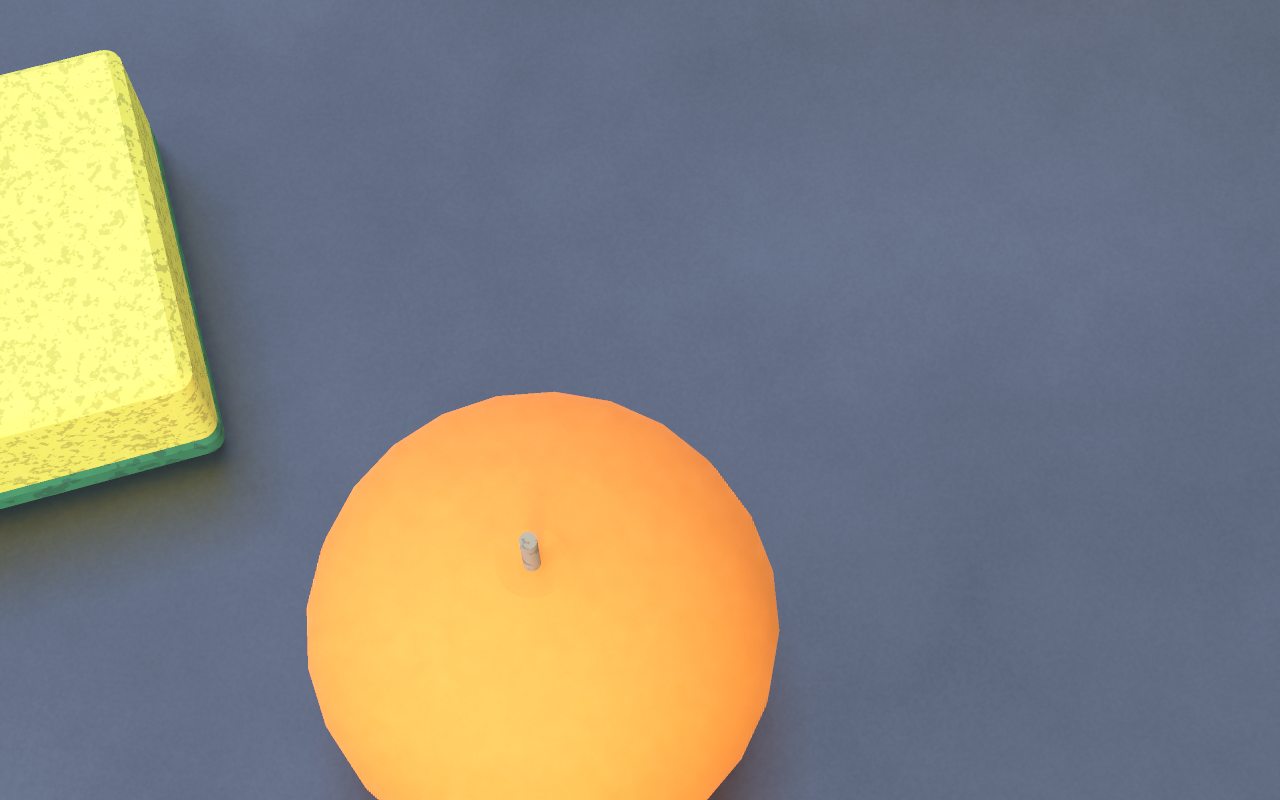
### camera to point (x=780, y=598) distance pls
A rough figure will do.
Around 373mm.

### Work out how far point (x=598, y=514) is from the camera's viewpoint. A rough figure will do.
Around 311mm.

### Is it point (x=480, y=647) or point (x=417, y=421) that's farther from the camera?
Point (x=417, y=421).

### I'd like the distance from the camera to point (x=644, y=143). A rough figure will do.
Around 405mm.

